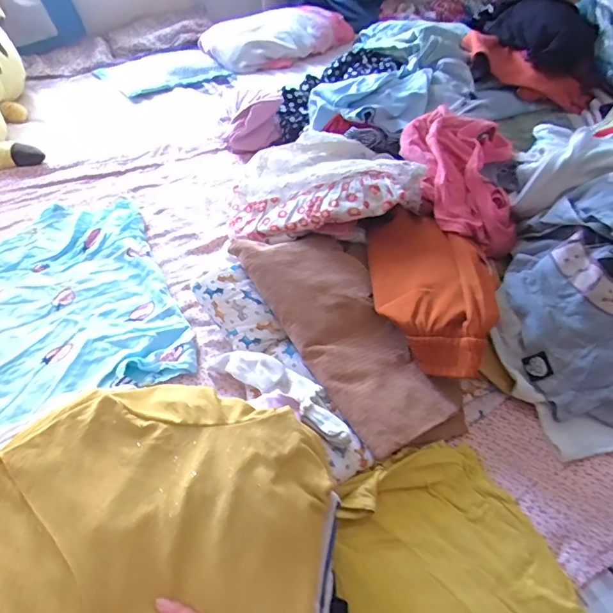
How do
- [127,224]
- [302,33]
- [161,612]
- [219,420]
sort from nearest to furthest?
[161,612] < [219,420] < [127,224] < [302,33]

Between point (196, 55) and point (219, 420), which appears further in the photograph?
point (196, 55)

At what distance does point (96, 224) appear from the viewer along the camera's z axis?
2.598 ft

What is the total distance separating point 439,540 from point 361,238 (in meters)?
0.40

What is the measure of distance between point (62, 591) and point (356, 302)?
0.42 m

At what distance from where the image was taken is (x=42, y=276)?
71.9cm

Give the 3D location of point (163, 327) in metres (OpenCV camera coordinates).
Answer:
(-0.197, 0.029, 0.642)

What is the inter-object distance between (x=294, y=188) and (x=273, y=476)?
0.42 meters

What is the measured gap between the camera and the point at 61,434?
0.40 metres

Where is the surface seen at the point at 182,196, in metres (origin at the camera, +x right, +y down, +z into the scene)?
(-0.240, -0.214, 0.906)

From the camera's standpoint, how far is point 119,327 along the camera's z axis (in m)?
0.65

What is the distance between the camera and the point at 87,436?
0.41 meters

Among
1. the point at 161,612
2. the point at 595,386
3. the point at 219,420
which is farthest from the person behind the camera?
the point at 595,386

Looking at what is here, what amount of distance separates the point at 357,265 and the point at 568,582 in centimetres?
42.3

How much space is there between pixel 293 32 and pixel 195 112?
51.9cm

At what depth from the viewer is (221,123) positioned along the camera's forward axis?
1045 mm

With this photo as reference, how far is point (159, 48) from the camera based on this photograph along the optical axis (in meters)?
1.43

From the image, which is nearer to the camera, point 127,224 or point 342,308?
point 342,308

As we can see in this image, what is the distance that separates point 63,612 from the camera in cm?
32.4

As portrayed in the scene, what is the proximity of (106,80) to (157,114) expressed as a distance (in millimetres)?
299

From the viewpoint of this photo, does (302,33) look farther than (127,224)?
Yes

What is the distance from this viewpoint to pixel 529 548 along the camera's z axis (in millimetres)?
476

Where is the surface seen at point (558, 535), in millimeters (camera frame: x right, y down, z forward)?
(264, 240, 488)
